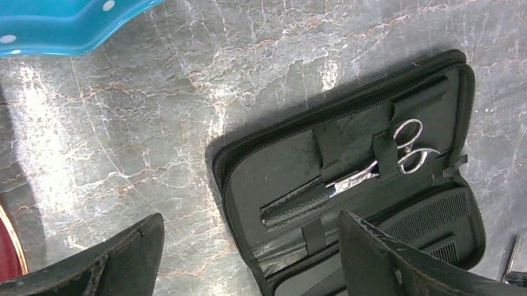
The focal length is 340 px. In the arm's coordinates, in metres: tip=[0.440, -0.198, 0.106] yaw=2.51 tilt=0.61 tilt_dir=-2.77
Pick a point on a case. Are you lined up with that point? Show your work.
Case: pixel (277, 175)
Going straight down, the gripper lands at: (202, 159)
Error right in the image ≈ 0.052 m
Error up in the image ≈ -0.017 m
Image right, in the arm's axes = (cos(yaw), sin(yaw)) = (cos(2.51), sin(2.51)) = (-0.807, 0.590)
Image up, in the arm's axes = (-sin(yaw), cos(yaw)) = (-0.590, -0.807)
Move = error right · image right + error up · image up = 0.052 · (-0.807, 0.590) + (-0.017) · (-0.590, -0.807) = (-0.032, 0.044) m
Target = tip + move = (0.440, -0.198) + (-0.032, 0.044) = (0.408, -0.154) m
Length of the move = √((-0.032)² + 0.044²) = 0.054 m
Lined up (within 0.02 m)? 0.054 ≥ 0.02, so no
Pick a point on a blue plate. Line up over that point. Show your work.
Blue plate: pixel (61, 12)
Going straight down, the gripper lands at: (202, 159)
Error right in the image ≈ -0.069 m
Error up in the image ≈ 0.089 m
Image right, in the arm's axes = (cos(yaw), sin(yaw)) = (cos(2.51), sin(2.51)) = (-0.807, 0.590)
Image up, in the arm's axes = (-sin(yaw), cos(yaw)) = (-0.590, -0.807)
Move = error right · image right + error up · image up = -0.069 · (-0.807, 0.590) + 0.089 · (-0.590, -0.807) = (0.003, -0.113) m
Target = tip + move = (0.440, -0.198) + (0.003, -0.113) = (0.443, -0.311) m
Length of the move = √(0.003² + (-0.113)²) = 0.113 m
Lined up before moving (within 0.02 m)? 0.113 ≥ 0.02, so no
